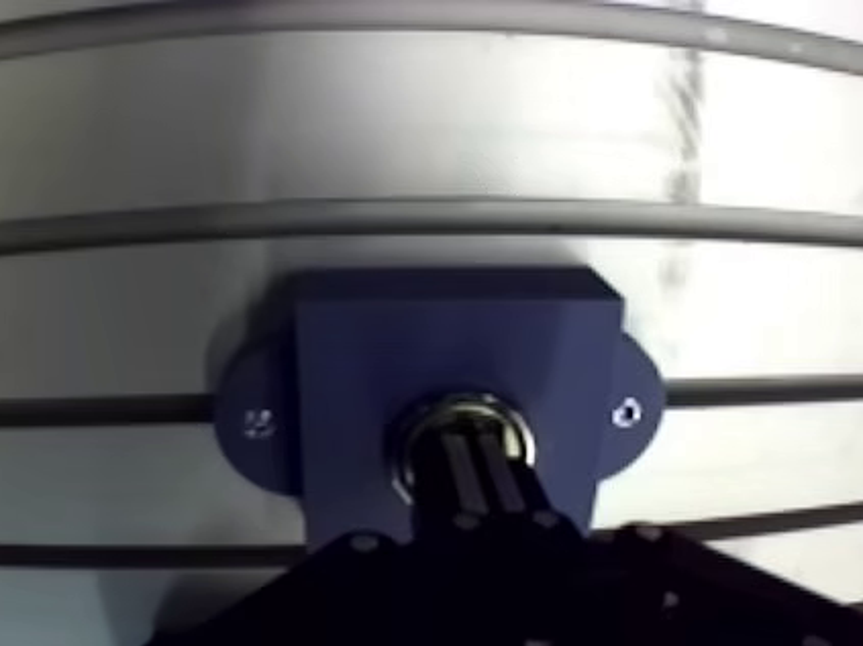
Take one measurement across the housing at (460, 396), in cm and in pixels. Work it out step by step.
Real span ≈ 11.7 cm
Endpoints: (212, 417), (660, 380)
Span in pixels = √((660 - 212)² + (417 - 380)²) = 450 px
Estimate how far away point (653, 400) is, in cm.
19.5
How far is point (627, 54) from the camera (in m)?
0.17
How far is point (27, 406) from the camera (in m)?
0.21
